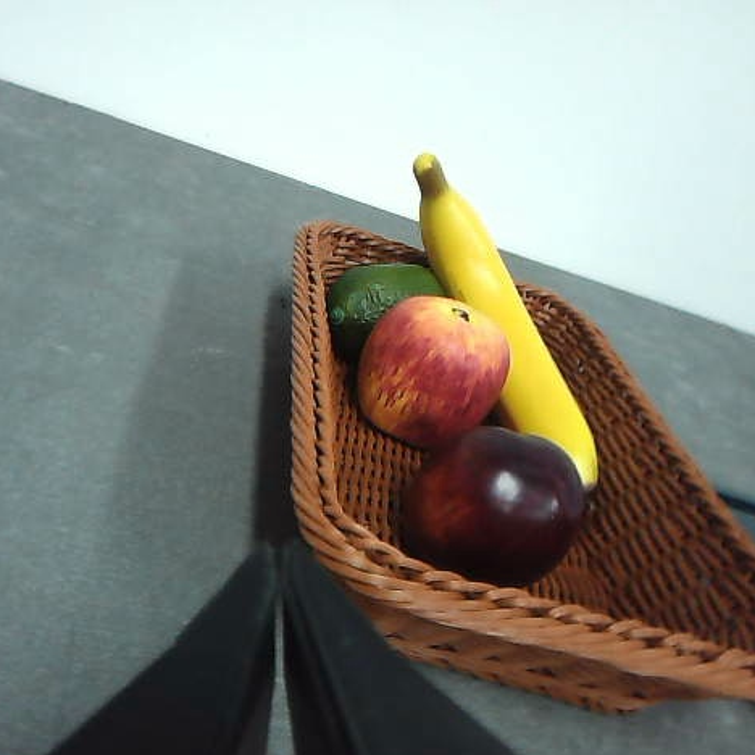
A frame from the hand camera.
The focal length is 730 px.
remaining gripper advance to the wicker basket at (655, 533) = 177mm.
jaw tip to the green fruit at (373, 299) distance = 283mm.
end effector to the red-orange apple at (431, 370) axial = 209mm.
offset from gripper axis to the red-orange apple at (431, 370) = 68mm right and 38mm down.
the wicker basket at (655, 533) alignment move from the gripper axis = 165mm right and 103mm down.
